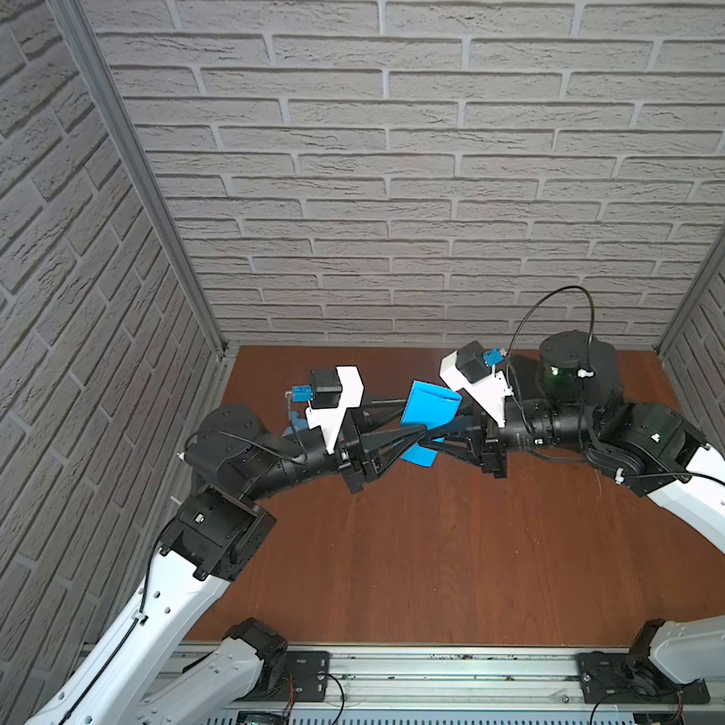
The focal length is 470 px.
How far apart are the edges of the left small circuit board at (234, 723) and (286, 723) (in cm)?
8.9
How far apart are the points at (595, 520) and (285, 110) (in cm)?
96.6
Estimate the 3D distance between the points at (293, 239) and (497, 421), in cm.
73.1
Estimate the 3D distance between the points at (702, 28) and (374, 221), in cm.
63.9
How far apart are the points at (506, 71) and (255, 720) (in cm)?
112.7
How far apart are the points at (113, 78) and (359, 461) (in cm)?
81.0
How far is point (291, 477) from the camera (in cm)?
49.1
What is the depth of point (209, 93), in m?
0.81
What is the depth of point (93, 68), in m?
0.76
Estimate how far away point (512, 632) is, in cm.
80.7
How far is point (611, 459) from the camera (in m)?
0.44
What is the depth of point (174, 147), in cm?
87.7
